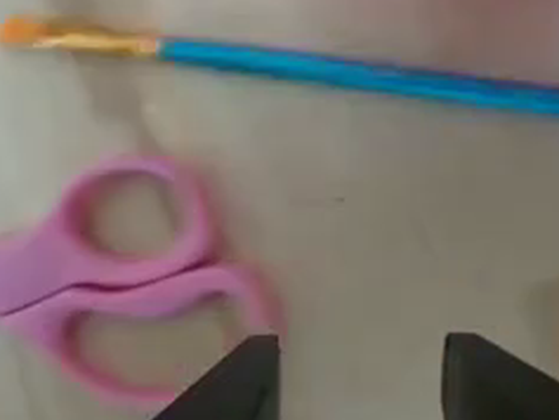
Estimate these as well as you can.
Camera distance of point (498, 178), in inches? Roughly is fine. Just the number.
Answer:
6
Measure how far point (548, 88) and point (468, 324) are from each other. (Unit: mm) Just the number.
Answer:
47
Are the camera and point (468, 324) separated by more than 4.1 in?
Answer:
Yes
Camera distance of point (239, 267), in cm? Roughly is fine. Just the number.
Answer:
16
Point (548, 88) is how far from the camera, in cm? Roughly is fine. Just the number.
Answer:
14
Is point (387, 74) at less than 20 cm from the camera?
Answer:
Yes
